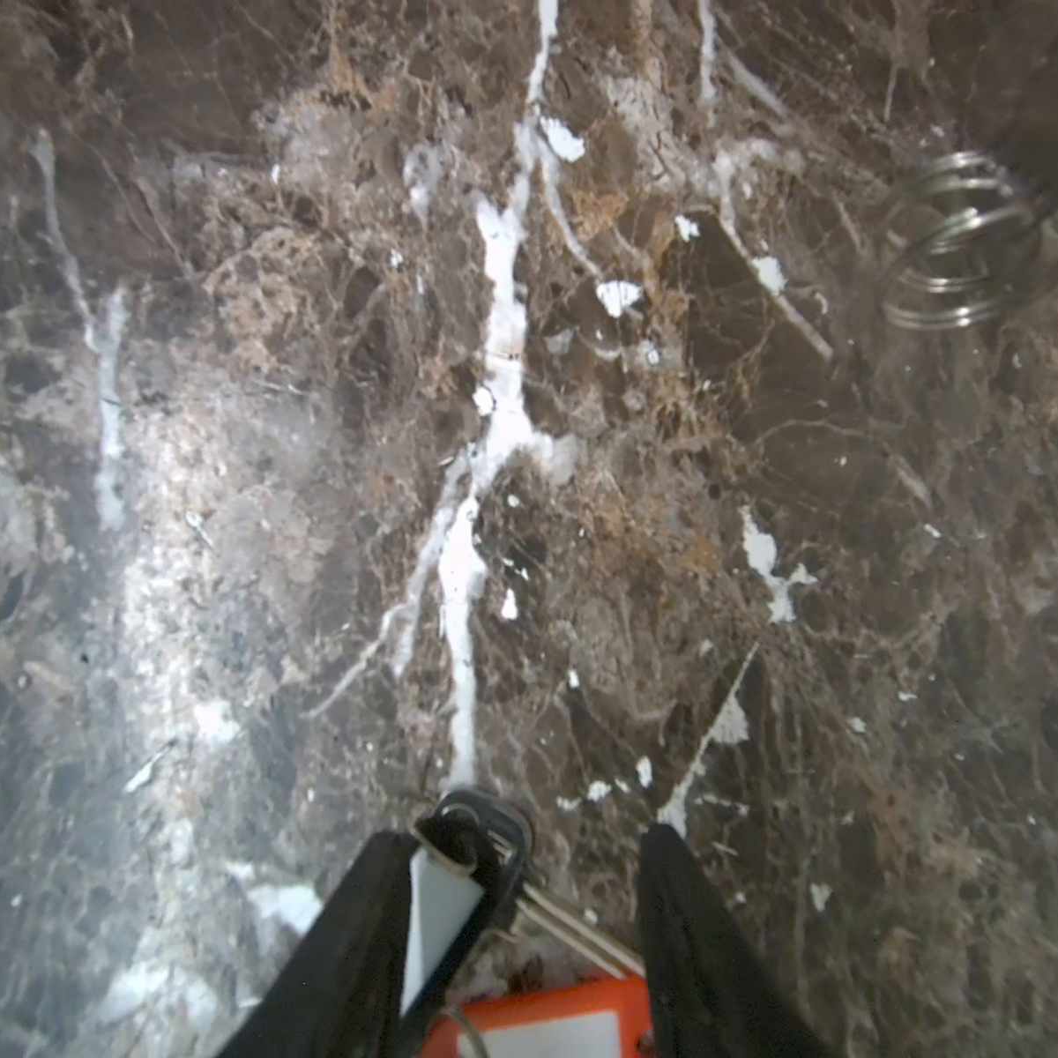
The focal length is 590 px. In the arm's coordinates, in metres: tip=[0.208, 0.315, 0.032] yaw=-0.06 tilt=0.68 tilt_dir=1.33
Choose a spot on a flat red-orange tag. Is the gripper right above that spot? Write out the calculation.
Flat red-orange tag: at (546, 1018)
Going straight down, the gripper lands at: (498, 821)
Gap right in the picture ≈ 0.009 m
Gap up in the picture ≈ -0.032 m
Picture right, in the arm's axes = (cos(yaw), sin(yaw)) = (cos(-0.06), sin(-0.06)) = (0.998, -0.060)
Picture up, in the arm's axes = (-sin(yaw), cos(yaw)) = (0.060, 0.998)
Move = gap right * picture right + gap up * picture up = 0.009 * (0.998, -0.060) + (-0.032) * (0.060, 0.998) = (0.007, -0.032) m
New position = tip + move = (0.208, 0.315) + (0.007, -0.032) = (0.215, 0.283) m
Length of the move = sqrt(0.007^2 + (-0.032)^2) = 0.033 m
Lined up (within 0.02 m)? 0.033 >= 0.02, so no
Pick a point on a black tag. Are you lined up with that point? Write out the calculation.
Black tag: at (441, 901)
Going straight down, the gripper lands at: (498, 821)
Gap right in the picture ≈ -0.010 m
Gap up in the picture ≈ -0.013 m
Picture right, in the arm's axes = (cos(yaw), sin(yaw)) = (cos(-0.06), sin(-0.06)) = (0.998, -0.060)
Picture up, in the arm's axes = (-sin(yaw), cos(yaw)) = (0.060, 0.998)
Move = gap right * picture right + gap up * picture up = -0.010 * (0.998, -0.060) + (-0.013) * (0.060, 0.998) = (-0.011, -0.012) m
New position = tip + move = (0.208, 0.315) + (-0.011, -0.012) = (0.197, 0.303) m
Length of the move = sqrt((-0.011)^2 + (-0.012)^2) = 0.016 m
Lined up (within 0.02 m)? 0.016 < 0.02, so yes
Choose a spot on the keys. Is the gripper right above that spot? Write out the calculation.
Keys: at (563, 916)
Going straight down, the gripper lands at: (498, 821)
Gap right in the picture ≈ 0.013 m
Gap up in the picture ≈ -0.016 m
Picture right, in the arm's axes = (cos(yaw), sin(yaw)) = (cos(-0.06), sin(-0.06)) = (0.998, -0.060)
Picture up, in the arm's axes = (-sin(yaw), cos(yaw)) = (0.060, 0.998)
Move = gap right * picture right + gap up * picture up = 0.013 * (0.998, -0.060) + (-0.016) * (0.060, 0.998) = (0.012, -0.017) m
New position = tip + move = (0.208, 0.315) + (0.012, -0.017) = (0.220, 0.298) m
Length of the move = sqrt(0.012^2 + (-0.017)^2) = 0.021 m
Lined up (within 0.02 m)? 0.021 >= 0.02, so no
